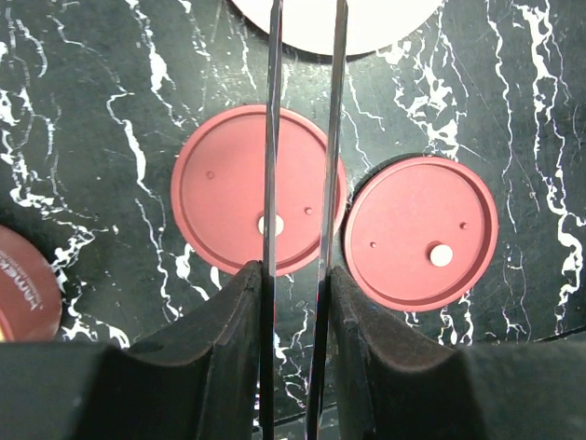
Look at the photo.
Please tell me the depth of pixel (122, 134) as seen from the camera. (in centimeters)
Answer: roughly 32.3 centimeters
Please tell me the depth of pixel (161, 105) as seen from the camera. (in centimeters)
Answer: roughly 32.2 centimeters
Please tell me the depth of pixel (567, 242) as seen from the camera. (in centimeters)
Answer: roughly 39.7 centimeters
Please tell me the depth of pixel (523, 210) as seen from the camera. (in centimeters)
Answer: roughly 38.2 centimeters
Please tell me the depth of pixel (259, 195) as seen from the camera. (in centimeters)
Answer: roughly 34.5 centimeters
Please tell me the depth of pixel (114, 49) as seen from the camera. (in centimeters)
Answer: roughly 30.8 centimeters
